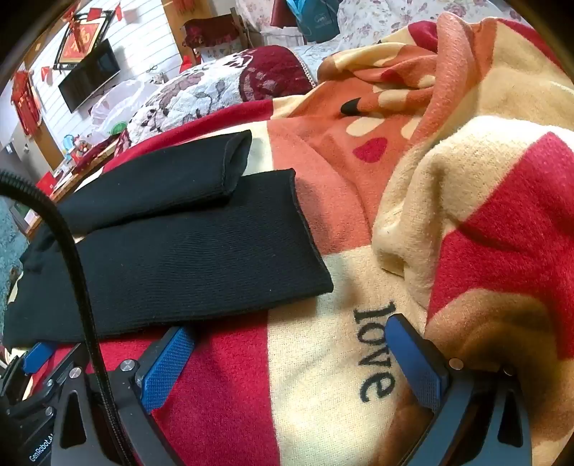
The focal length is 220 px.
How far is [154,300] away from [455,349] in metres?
0.146

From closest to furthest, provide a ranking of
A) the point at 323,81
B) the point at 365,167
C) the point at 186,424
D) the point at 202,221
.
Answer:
the point at 186,424 < the point at 202,221 < the point at 365,167 < the point at 323,81

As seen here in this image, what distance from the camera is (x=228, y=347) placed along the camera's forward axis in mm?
97

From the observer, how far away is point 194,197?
0.463 feet

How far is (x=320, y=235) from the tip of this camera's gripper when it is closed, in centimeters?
5.1

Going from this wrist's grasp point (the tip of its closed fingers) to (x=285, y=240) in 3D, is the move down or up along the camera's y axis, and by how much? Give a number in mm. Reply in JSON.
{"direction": "up", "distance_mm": 43}

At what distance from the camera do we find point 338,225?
137 mm

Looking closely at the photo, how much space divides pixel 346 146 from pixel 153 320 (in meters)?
0.192

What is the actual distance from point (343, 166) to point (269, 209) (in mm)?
82

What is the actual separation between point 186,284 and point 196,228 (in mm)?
40

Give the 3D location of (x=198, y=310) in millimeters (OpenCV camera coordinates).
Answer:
(-42, 26, 93)

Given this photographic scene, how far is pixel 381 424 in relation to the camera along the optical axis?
0.224 ft

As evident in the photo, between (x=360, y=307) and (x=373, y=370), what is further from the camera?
(x=360, y=307)

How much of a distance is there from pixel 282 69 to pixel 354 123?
29.9 cm

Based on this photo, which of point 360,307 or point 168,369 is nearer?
point 168,369

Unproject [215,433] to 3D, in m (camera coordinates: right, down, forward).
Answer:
(-0.033, 0.081, 0.070)

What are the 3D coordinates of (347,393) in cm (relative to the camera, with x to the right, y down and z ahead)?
(2.6, 6.2, 8.1)

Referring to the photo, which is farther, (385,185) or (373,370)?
(385,185)

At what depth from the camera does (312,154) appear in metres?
0.190

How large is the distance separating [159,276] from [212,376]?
0.059 meters

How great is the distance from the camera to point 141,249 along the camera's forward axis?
0.119 metres

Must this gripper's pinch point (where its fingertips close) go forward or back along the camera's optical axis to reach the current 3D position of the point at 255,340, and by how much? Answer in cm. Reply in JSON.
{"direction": "back", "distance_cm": 3.0}

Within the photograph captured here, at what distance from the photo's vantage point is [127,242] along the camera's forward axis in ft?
0.416

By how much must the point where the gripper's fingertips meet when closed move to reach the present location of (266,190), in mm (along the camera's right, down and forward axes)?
(-16, -79, 14)

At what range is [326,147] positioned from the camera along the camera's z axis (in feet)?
0.625

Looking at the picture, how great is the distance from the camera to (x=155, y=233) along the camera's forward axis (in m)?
0.127

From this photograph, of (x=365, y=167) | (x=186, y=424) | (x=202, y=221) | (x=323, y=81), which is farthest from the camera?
(x=323, y=81)
